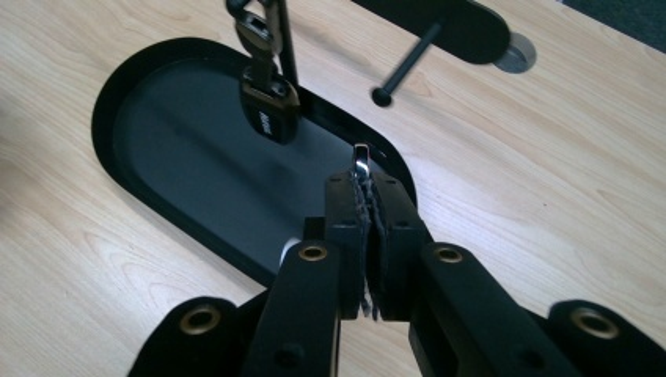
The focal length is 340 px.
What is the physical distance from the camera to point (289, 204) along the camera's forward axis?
0.298 meters

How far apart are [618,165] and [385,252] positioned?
1.138ft

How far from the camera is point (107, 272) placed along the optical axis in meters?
0.284

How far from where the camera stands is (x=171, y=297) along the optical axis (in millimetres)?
279

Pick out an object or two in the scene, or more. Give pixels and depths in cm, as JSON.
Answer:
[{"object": "black key fob", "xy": [269, 110], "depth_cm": 22.4}]

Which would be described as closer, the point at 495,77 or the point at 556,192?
the point at 556,192

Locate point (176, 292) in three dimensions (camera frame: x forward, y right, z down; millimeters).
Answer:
(280, -128, 86)

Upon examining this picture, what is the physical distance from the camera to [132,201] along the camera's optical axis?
0.987 ft

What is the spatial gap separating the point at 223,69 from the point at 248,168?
0.106 m

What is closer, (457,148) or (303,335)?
(303,335)

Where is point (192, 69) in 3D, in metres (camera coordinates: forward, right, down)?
(0.333, -0.137, -0.116)

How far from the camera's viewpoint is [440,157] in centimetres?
31.5

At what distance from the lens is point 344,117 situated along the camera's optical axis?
295 millimetres

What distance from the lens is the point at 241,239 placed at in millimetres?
290

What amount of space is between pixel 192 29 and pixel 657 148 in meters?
0.468

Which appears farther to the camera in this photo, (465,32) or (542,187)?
(542,187)

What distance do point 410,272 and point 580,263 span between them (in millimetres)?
290

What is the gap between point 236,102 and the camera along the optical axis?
0.324m
